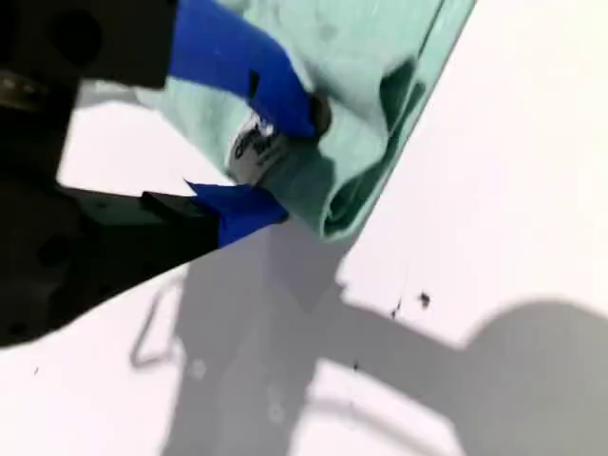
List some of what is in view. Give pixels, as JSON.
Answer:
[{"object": "white label", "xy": [255, 146]}]

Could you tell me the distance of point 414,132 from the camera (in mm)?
102

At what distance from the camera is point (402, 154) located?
0.103 meters

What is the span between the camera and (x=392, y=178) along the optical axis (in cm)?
10.4
